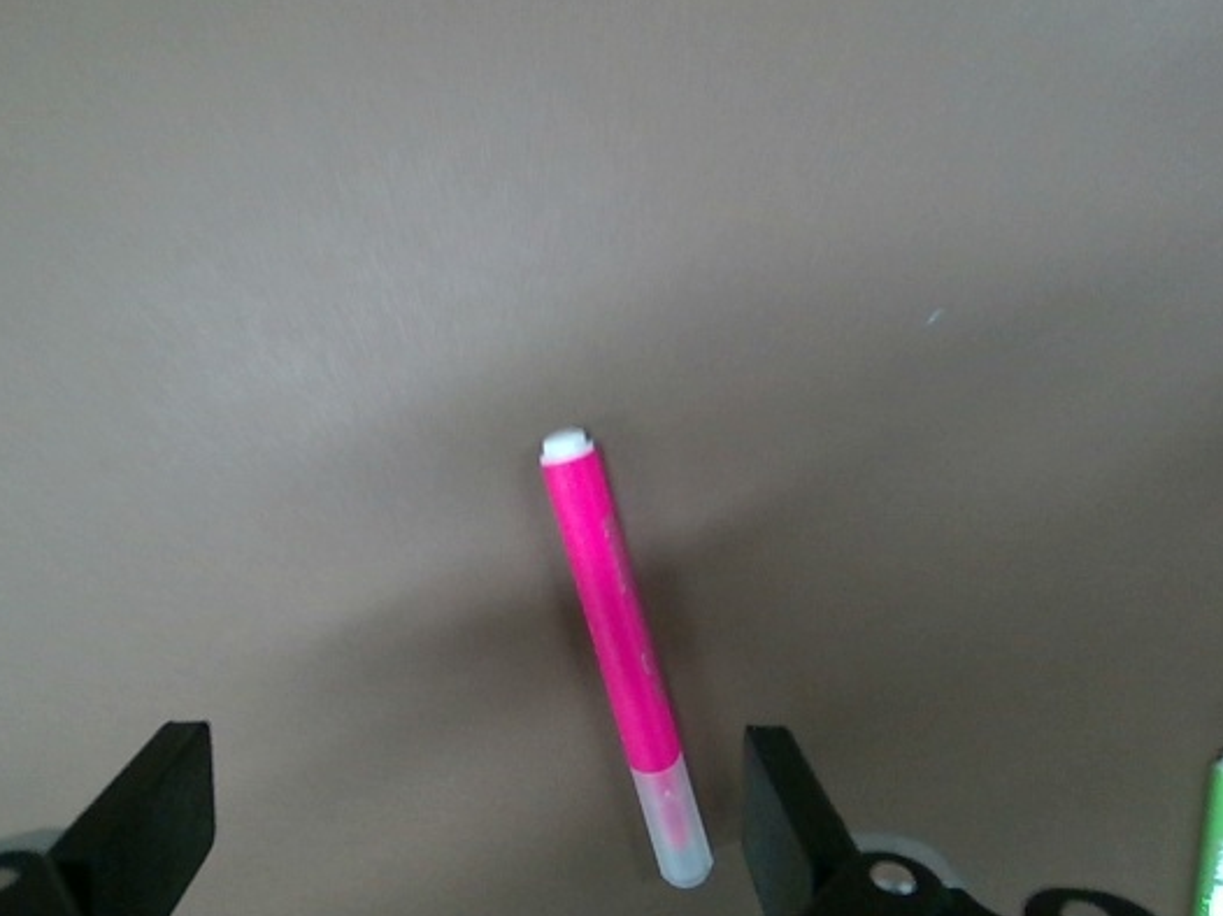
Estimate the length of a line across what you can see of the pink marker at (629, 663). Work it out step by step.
Physical span: about 13.6 cm
Edge pixels: (561, 430), (695, 885)
Span in pixels = sqrt((695 - 561)^2 + (885 - 430)^2) = 474 px
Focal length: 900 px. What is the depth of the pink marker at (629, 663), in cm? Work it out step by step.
Depth = focal length * physical span / span in pixels = 900 * 13.6 / 474 = 25.8 cm
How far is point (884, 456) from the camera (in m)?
0.25
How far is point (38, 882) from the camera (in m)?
0.10
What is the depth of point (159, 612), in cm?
25.2
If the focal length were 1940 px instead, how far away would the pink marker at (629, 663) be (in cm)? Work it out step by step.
Depth = focal length * physical span / span in pixels = 1940 * 13.6 / 474 = 55.7 cm
